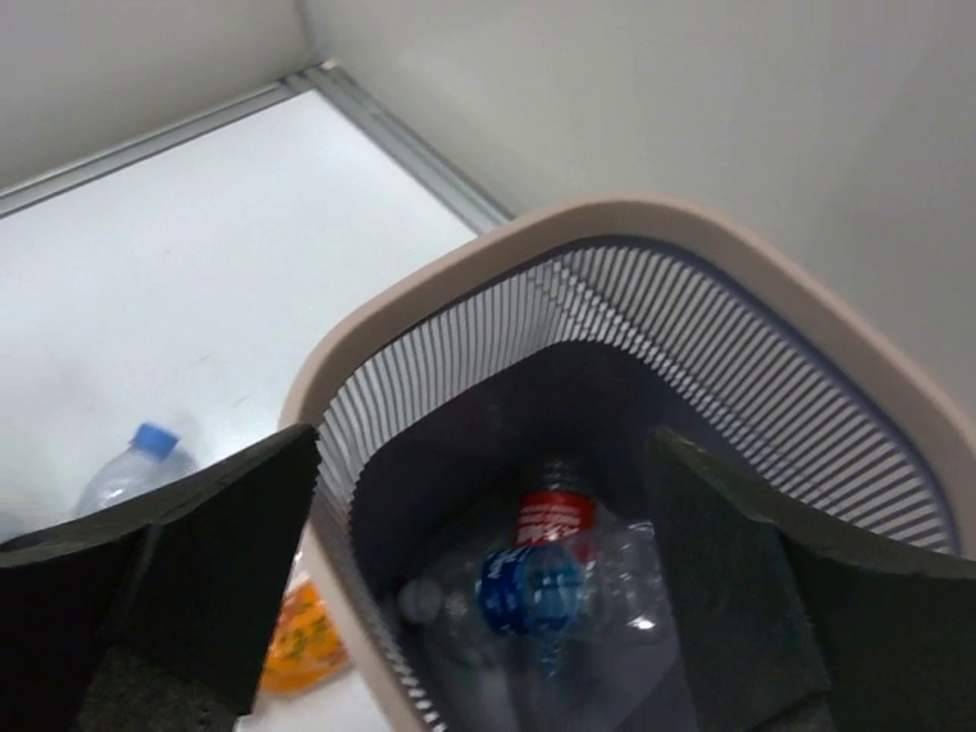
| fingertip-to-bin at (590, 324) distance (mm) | 227 |
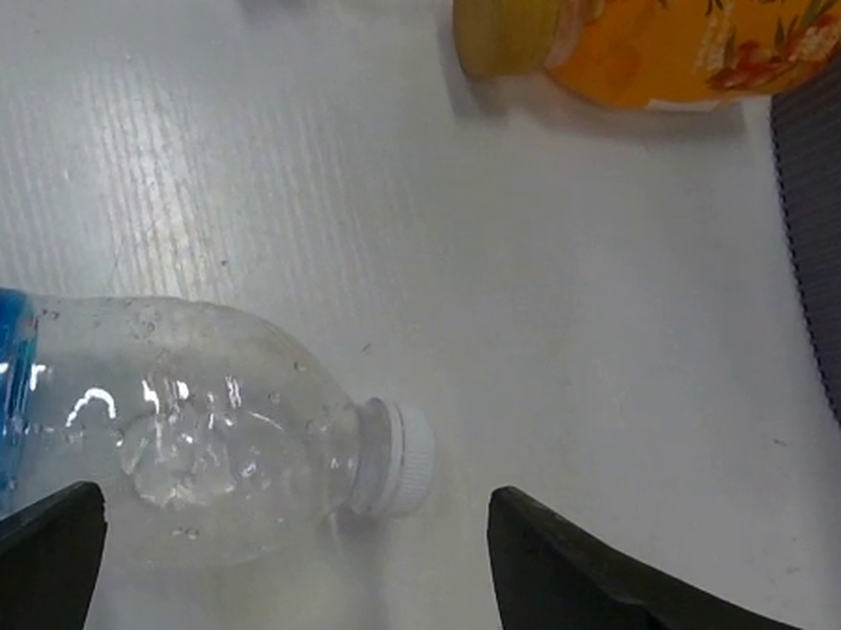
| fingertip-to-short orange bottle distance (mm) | 178 |
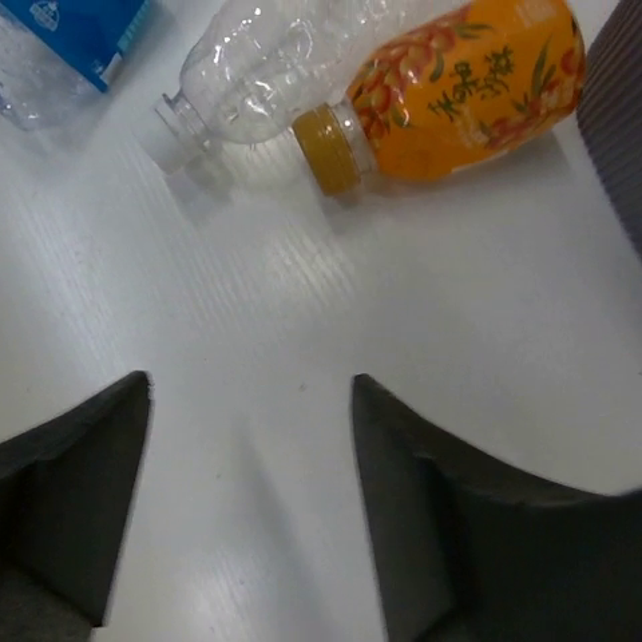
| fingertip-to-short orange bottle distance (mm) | 148 |
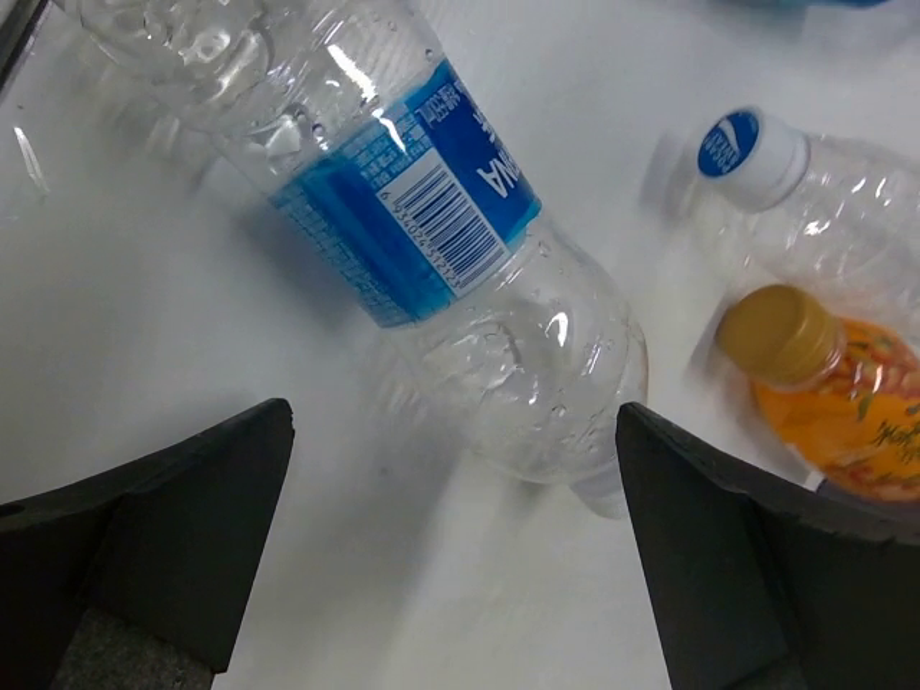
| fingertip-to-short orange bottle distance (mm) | 169 |
